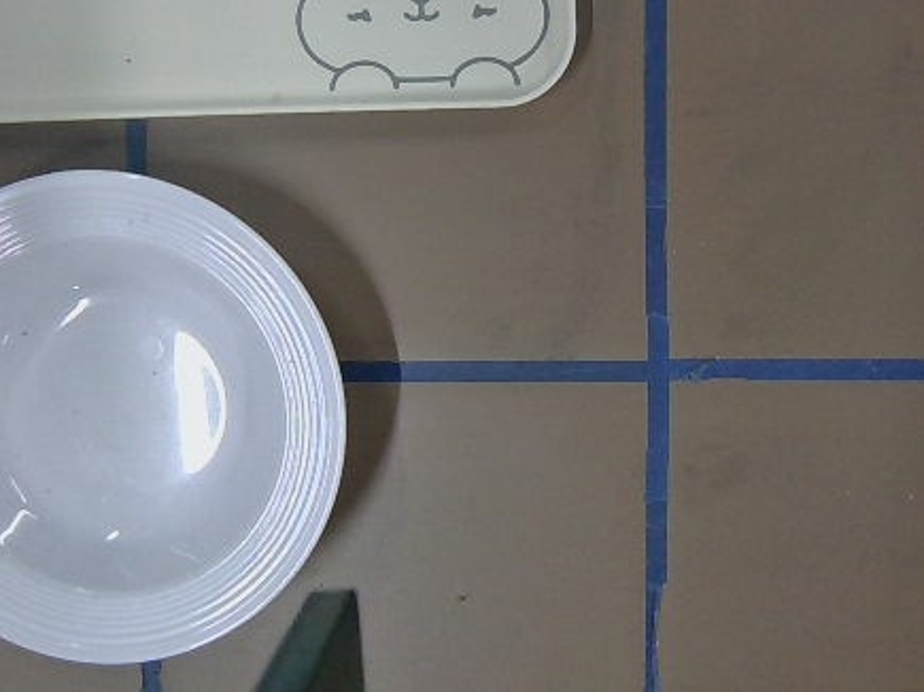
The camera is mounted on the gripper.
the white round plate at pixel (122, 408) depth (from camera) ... 46.3cm
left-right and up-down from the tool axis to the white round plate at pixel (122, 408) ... left by 23.0cm; down by 4.4cm
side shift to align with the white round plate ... left by 23.0cm
